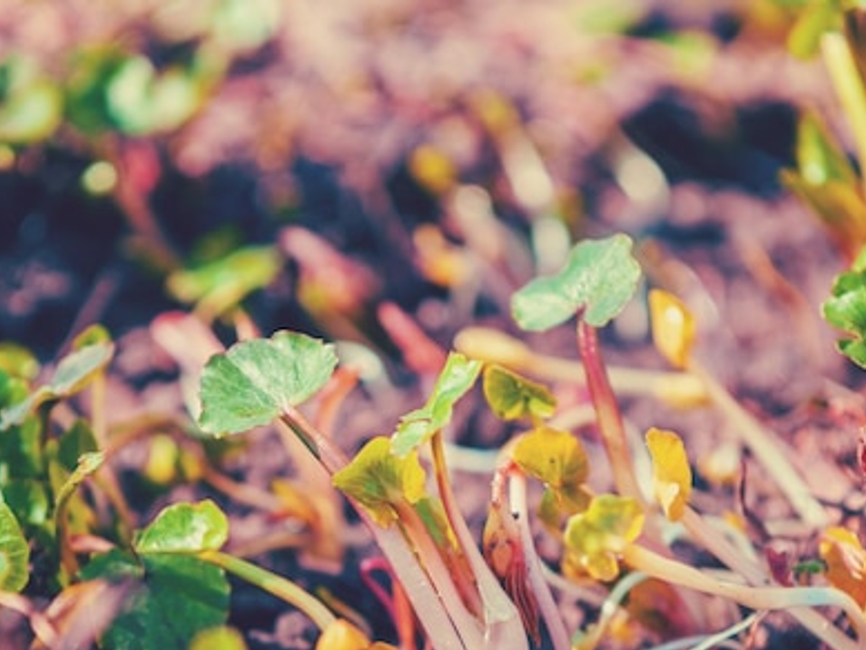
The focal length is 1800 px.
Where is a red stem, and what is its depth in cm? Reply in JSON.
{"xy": [606, 412], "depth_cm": 23.8}
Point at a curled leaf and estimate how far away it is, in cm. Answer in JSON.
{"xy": [582, 286], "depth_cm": 23.5}
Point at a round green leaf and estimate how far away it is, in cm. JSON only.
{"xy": [261, 381], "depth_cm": 22.6}
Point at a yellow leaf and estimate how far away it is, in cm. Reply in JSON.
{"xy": [858, 577], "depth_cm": 23.4}
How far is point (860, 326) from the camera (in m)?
0.233
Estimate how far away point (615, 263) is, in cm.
23.2
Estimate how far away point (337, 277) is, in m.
0.311
